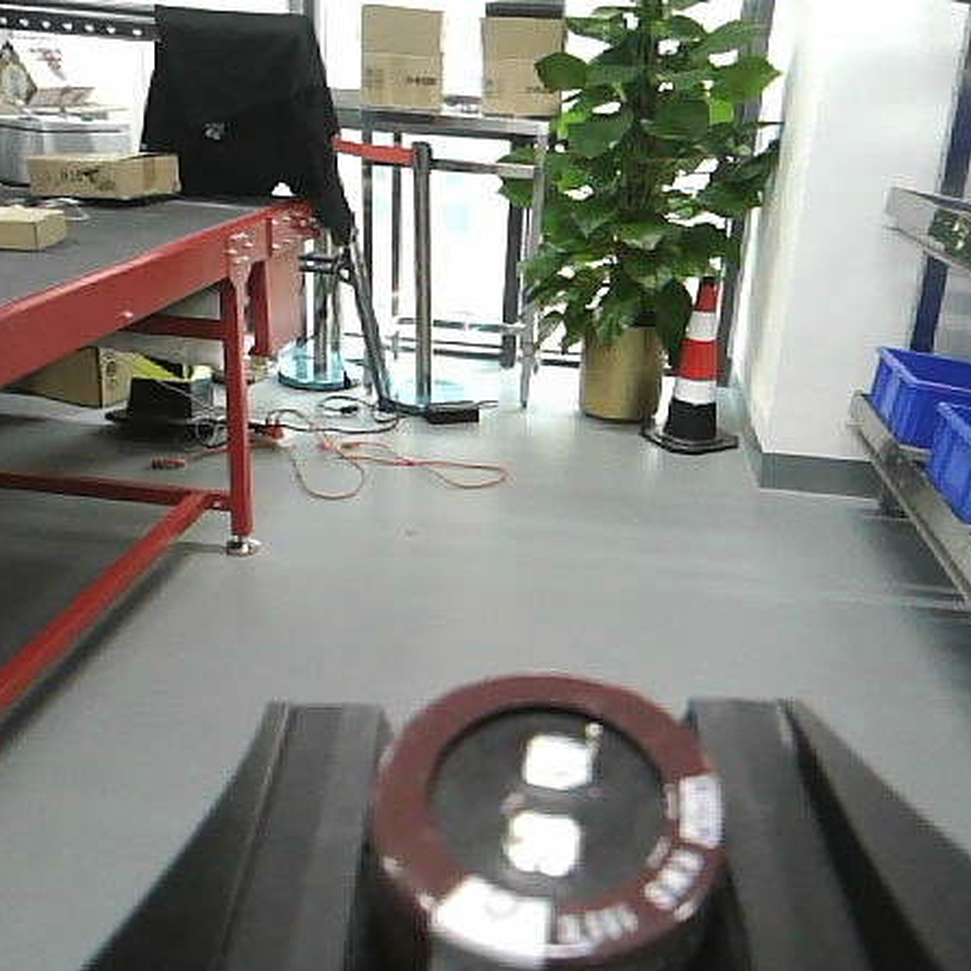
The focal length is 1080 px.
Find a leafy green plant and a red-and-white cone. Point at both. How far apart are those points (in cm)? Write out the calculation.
Leafy green plant: pixel (652, 164), depth ≈ 316.8 cm
Red-and-white cone: pixel (691, 429), depth ≈ 330.2 cm
Offset across the image ≈ 78.2 cm
Depth offset = 330.2 - 316.8 = 13.4 cm
Total distance = √(offset across the image² + depth offset²) = √(78.2² + 13.4²) = 79.3 cm
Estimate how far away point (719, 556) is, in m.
2.643
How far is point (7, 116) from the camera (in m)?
2.546
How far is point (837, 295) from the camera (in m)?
2.832
